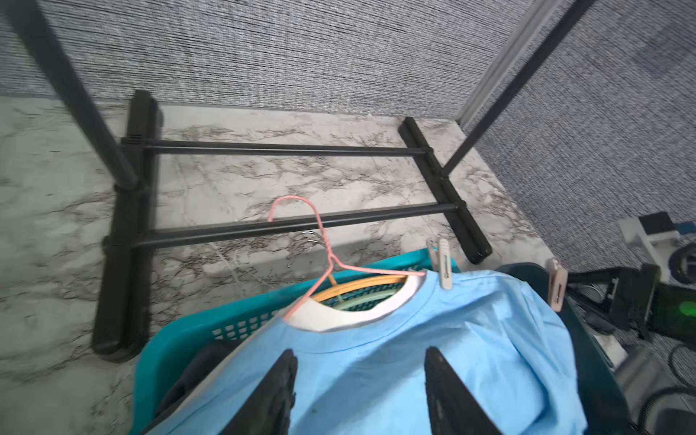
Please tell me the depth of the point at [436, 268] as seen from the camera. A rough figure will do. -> 30 cm
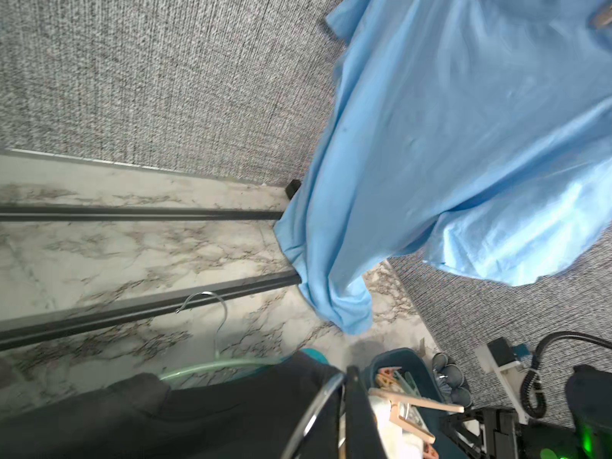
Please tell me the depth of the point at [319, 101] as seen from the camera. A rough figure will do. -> 61 cm
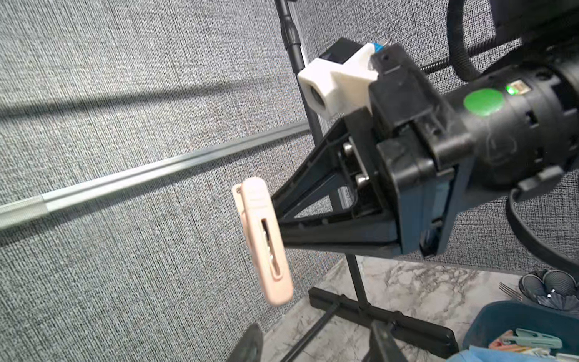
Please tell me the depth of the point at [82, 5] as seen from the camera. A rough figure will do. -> 53 cm
